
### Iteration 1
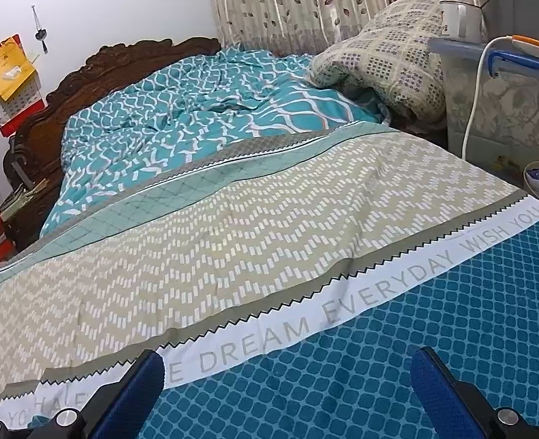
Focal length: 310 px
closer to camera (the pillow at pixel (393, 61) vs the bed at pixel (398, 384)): The bed
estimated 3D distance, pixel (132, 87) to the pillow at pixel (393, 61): 184.1 cm

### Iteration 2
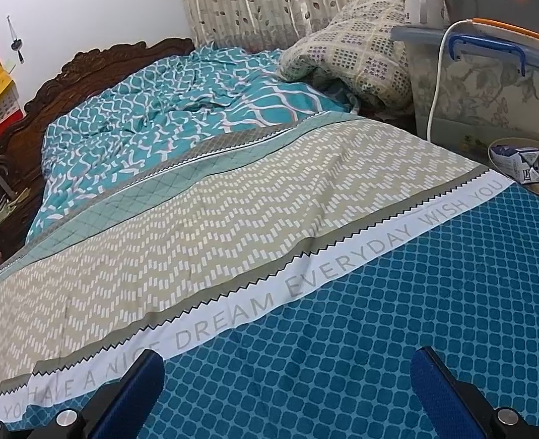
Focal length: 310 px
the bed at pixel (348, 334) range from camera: 22.0 cm
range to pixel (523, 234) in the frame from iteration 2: 25.0 cm
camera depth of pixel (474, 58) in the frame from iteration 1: 43.6 cm
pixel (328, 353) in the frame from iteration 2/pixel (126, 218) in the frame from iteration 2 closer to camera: Pixel (328, 353) in the frame from iteration 2
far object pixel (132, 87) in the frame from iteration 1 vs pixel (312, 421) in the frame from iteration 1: Pixel (132, 87) in the frame from iteration 1
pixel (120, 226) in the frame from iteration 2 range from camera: 49.4 cm
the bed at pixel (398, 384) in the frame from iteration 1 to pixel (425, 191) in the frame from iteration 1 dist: 27.3 cm
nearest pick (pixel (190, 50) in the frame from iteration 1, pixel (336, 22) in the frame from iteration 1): Pixel (336, 22) in the frame from iteration 1
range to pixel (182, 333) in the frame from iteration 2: 26.2 cm
